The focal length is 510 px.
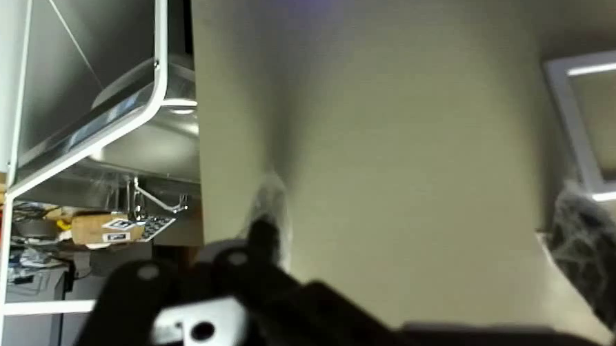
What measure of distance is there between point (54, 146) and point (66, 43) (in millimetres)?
344

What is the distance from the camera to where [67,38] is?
113.9 centimetres

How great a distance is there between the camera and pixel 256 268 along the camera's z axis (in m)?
0.114

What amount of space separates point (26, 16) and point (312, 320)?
1213 mm

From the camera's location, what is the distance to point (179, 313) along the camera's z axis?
0.345ft

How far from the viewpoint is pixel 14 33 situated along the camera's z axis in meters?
1.046

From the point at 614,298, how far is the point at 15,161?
3.455 feet

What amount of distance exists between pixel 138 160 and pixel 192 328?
1004 millimetres

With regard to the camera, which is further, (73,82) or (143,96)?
(73,82)

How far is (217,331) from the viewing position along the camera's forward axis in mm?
110

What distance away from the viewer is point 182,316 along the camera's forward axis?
4.16 inches

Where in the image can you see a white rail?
[6, 252]

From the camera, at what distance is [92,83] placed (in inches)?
45.29

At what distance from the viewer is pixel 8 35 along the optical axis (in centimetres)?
103.7

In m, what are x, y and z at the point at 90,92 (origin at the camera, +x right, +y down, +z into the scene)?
(-0.486, -0.181, 1.134)

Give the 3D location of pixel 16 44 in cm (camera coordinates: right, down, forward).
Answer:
(-59.7, -26.4, 104.4)

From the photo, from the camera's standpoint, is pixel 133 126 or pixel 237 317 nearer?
pixel 237 317
